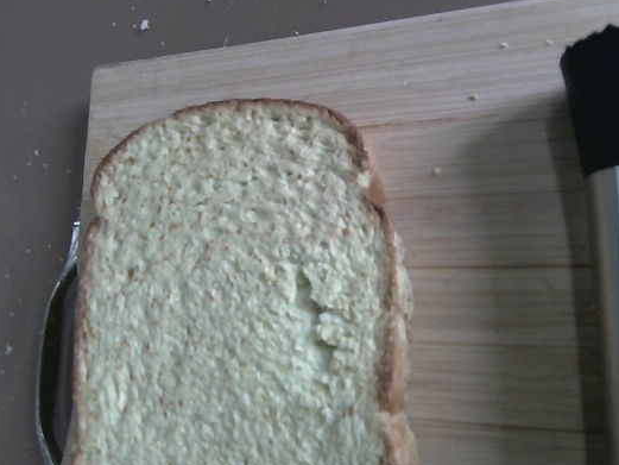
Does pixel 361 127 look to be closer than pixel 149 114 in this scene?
Yes

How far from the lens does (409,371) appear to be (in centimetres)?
16.3

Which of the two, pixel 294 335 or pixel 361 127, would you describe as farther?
pixel 361 127

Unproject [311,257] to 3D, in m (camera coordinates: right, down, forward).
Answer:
(0.001, 0.007, 0.161)

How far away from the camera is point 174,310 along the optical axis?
174 millimetres

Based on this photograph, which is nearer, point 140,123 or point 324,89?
point 324,89

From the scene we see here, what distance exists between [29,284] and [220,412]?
13.0 centimetres

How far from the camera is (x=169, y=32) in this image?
0.789 feet

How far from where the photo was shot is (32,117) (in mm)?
260

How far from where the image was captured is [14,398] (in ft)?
0.78

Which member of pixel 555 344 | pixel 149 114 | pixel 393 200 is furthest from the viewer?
pixel 149 114

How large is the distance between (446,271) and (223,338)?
0.07 meters

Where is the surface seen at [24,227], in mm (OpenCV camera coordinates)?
(-129, -2, 250)

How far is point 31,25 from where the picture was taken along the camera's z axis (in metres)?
0.27

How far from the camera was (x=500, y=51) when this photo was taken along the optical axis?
0.563 feet

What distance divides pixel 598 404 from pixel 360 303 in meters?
0.07

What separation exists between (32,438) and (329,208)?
0.17m

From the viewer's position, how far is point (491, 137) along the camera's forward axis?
16.8 cm

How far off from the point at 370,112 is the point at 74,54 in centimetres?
15.6

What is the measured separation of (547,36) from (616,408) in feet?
0.36

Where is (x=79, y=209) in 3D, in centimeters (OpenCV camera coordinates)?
(-10.0, -1.0, 24.1)

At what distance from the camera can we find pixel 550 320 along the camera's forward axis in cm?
15.3

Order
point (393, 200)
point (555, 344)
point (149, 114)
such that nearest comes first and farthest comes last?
point (555, 344) < point (393, 200) < point (149, 114)
